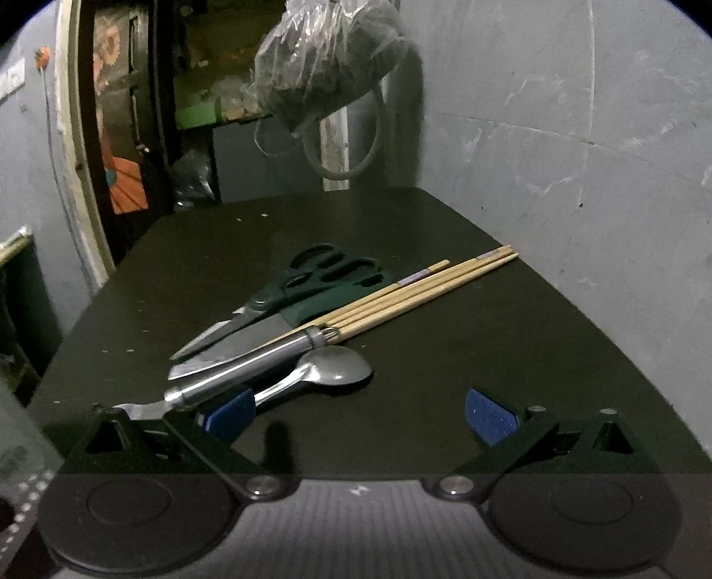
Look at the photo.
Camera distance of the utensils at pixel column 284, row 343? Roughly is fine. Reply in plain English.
Relative to the camera, the utensils at pixel column 284, row 343 sits at a depth of 8 in.

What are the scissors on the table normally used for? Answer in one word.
Cutting

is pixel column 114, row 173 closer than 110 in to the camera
Yep.

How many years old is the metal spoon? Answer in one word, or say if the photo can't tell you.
Unknown

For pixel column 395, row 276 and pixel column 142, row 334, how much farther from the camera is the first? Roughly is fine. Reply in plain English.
Pixel column 395, row 276 is farther from the camera than pixel column 142, row 334 by 3 in.

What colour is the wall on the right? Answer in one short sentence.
The wall on the right is grey.

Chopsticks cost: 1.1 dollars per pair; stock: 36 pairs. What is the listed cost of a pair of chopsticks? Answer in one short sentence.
A pair of chopsticks costs 1.1 dollars.

